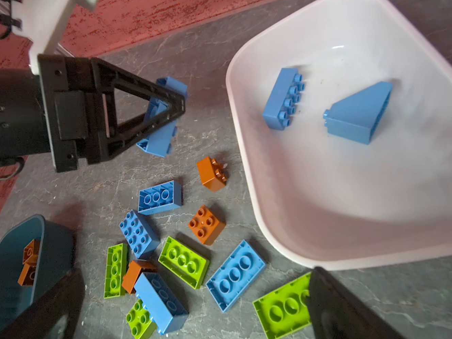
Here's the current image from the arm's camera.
How long is the blue brick at pixel (242, 266) in actual size? 6.5 cm
Could a parallel gripper set to 2.1 cm close around the orange brick at pixel (206, 226)? no
Which is closer to the camera if you compare the orange brick at pixel (206, 226) and the green brick at pixel (281, 307)? the green brick
What's the depth to the blue brick at pixel (242, 266)? 24.3 cm
